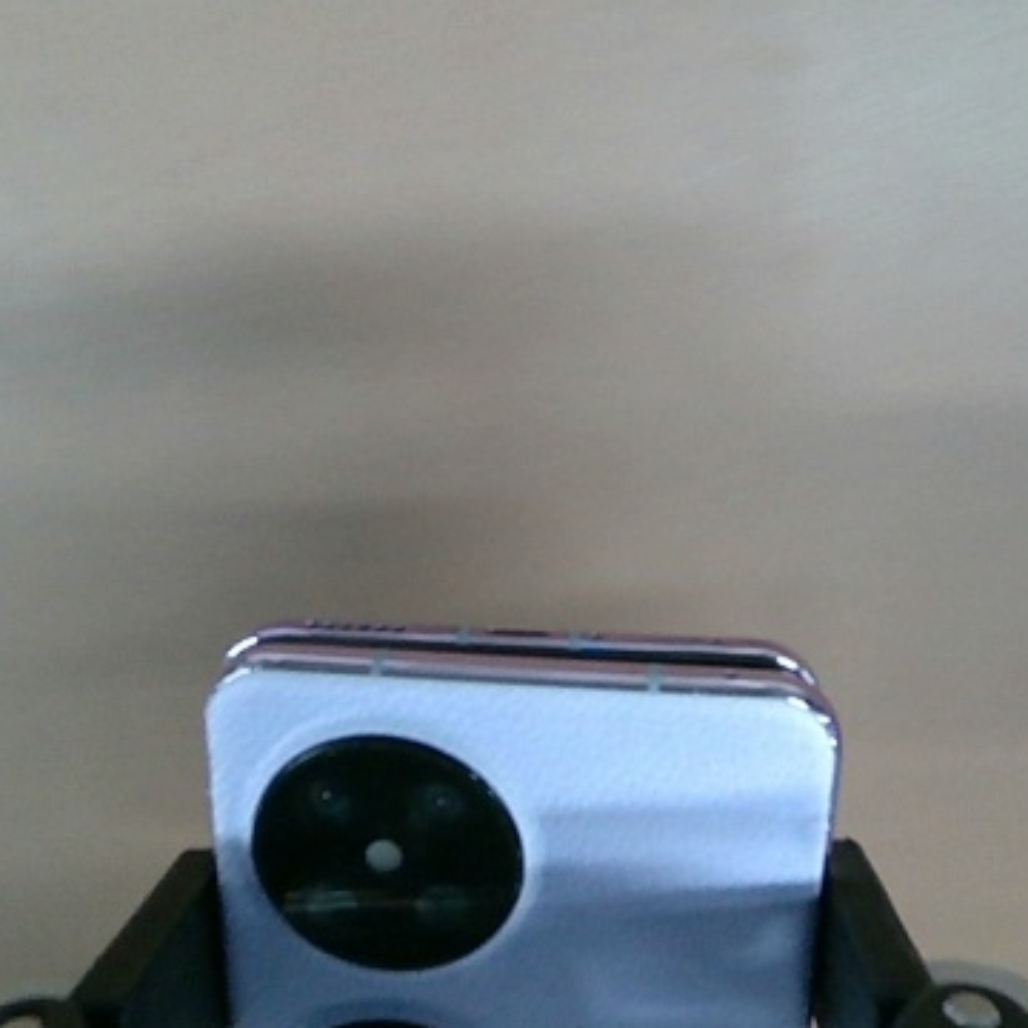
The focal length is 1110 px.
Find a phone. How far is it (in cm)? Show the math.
Position in the image: (521, 855)
Edge pixels: (221, 888), (820, 888)
Size in the image = 820 - 221 = 599 px
Real size ~ 7.2 cm
Distance = focal length * real size / size in the image = 1110 * 7.2 / 599 = 13.3 cm
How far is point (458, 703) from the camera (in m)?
0.13
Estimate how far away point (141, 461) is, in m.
0.28
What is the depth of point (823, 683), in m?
0.29
